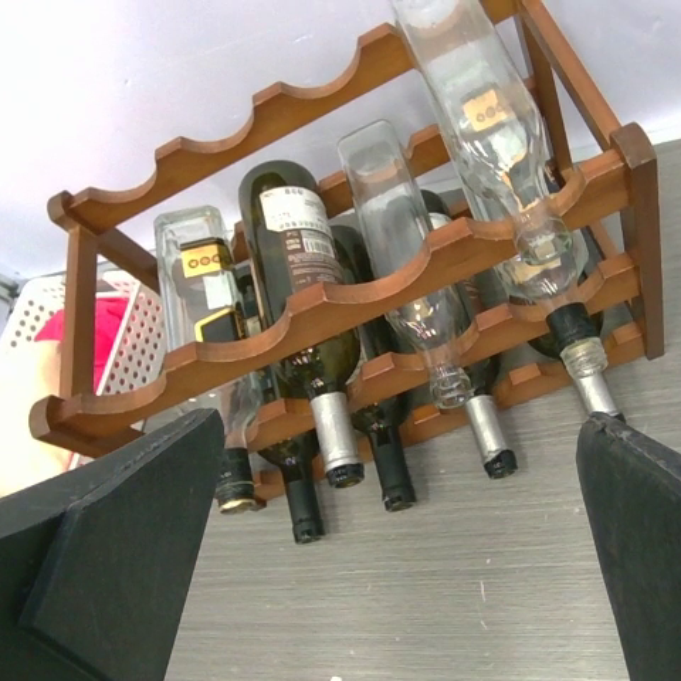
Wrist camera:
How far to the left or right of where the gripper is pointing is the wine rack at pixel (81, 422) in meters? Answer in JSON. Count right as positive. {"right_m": -0.220}
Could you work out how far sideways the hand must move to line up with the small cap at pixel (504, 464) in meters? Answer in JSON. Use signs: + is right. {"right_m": 0.086}
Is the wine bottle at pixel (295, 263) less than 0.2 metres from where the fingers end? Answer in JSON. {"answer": false}
